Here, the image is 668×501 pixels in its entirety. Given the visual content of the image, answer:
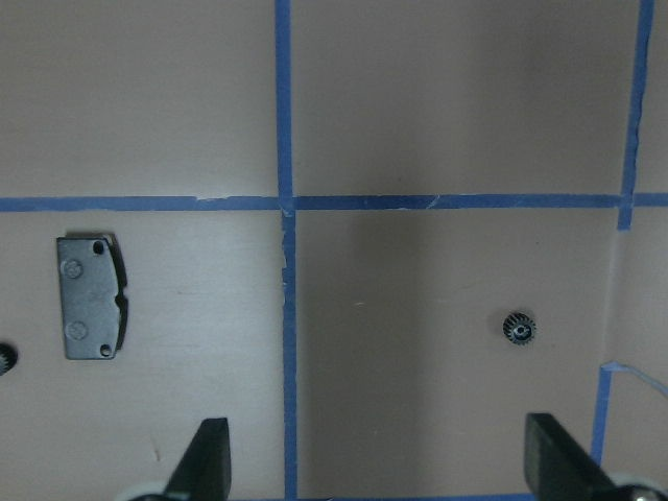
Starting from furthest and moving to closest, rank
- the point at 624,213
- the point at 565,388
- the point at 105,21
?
the point at 565,388 > the point at 624,213 > the point at 105,21

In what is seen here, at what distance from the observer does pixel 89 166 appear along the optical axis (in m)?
0.317

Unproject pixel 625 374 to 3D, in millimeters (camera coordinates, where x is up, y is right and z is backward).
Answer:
(-92, 212, -355)

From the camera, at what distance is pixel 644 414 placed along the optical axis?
0.362 metres

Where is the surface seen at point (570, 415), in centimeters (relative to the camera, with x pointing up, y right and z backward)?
(-12.5, 17.4, -36.1)

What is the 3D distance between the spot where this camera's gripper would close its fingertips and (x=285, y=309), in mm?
186

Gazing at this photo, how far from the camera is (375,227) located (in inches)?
12.96

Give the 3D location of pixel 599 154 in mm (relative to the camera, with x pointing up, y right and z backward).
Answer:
(63, 175, -322)

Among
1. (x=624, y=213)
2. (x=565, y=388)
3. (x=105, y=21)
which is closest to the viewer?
(x=105, y=21)

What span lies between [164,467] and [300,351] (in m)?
0.138

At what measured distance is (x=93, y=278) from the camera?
32.4 cm

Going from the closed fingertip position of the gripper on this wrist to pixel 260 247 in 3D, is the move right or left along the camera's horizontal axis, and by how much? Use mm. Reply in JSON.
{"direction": "left", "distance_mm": 65}

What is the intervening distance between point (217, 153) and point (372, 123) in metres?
0.103

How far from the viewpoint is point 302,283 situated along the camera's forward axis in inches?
13.22

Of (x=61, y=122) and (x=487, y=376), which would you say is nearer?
(x=61, y=122)

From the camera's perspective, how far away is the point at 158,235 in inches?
12.87

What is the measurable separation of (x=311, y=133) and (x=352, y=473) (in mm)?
253

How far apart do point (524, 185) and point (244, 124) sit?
19.0 centimetres

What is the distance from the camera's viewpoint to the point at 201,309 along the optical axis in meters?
0.338

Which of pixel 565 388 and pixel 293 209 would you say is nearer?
pixel 293 209

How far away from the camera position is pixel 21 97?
12.08 inches

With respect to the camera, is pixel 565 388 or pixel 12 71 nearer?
pixel 12 71

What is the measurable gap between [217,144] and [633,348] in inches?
12.90

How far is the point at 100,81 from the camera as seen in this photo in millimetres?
306

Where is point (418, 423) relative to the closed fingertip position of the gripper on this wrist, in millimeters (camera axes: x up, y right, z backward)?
(-71, 47, -199)

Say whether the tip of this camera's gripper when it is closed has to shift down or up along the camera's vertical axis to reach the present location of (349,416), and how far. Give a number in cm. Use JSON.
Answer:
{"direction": "down", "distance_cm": 6.5}

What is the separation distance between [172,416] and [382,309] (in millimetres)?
173
